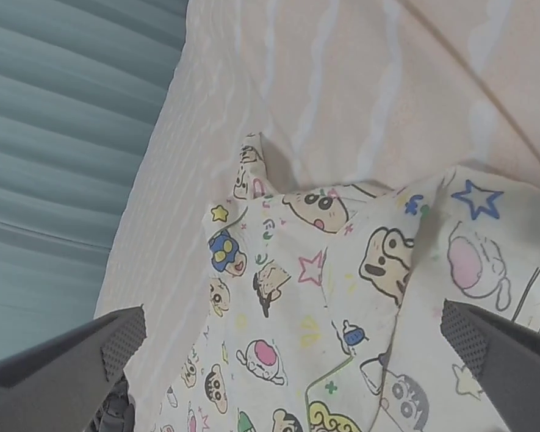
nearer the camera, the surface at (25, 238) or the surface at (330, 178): surface at (330, 178)
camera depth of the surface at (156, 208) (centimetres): 80.2
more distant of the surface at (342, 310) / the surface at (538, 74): surface at (342, 310)
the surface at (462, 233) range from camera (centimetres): 15.5
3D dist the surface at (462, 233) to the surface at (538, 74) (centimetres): 9.3
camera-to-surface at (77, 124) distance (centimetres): 135.3
